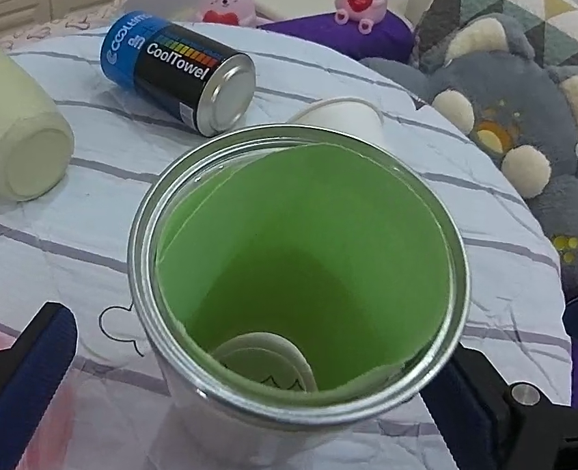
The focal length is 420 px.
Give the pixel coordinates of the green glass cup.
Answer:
[298, 280]

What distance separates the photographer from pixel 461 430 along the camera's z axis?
0.084 meters

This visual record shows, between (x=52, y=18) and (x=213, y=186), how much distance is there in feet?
6.546

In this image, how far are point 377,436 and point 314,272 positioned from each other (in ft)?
0.356

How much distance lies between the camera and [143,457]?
15.6 cm

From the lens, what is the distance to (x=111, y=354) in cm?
18.3

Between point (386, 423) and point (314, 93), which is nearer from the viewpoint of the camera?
point (386, 423)

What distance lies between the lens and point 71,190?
0.240m

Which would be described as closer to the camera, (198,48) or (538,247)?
(198,48)

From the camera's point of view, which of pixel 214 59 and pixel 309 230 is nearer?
pixel 309 230

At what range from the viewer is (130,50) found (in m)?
0.267

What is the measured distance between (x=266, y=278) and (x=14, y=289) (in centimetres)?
15.3

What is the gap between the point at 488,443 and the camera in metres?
0.072

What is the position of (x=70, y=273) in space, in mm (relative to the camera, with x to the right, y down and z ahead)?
(-116, 23, 205)

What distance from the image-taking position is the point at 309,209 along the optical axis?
0.363 ft

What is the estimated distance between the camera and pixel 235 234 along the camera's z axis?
0.364 ft

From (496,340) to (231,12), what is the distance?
590 millimetres

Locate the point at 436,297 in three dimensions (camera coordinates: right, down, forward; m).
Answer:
(0.032, 0.014, 0.086)
